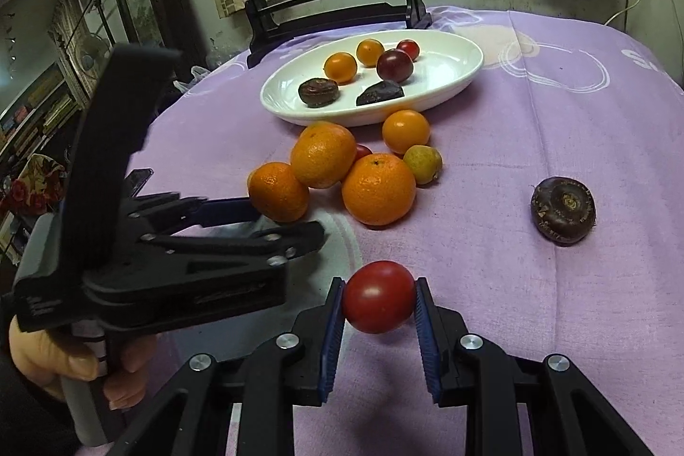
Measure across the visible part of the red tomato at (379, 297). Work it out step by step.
Physical span ≈ 3.0 cm
Edge pixels: (379, 260), (379, 334)
Span in pixels = 334 - 260 = 74 px
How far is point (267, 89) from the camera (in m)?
0.310
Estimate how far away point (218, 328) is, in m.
0.156
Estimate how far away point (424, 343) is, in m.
0.088
